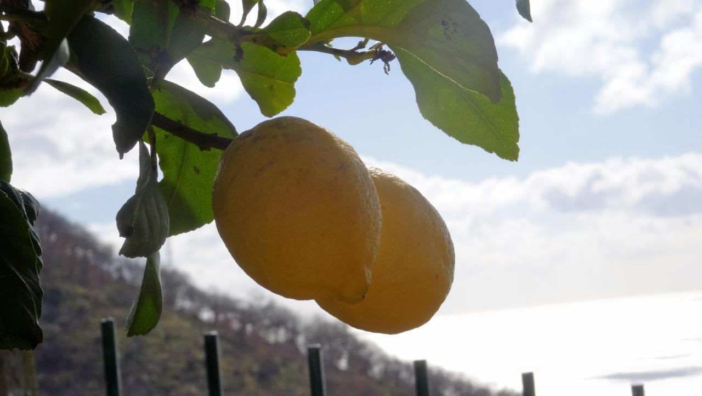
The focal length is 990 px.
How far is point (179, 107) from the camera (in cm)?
46.2
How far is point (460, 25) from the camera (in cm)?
39.1
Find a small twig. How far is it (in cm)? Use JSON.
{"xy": [356, 53], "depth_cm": 45.2}
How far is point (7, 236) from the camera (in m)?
0.39
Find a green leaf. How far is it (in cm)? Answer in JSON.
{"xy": [187, 156], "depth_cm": 46.1}
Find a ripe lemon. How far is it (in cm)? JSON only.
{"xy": [298, 211], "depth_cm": 38.7}
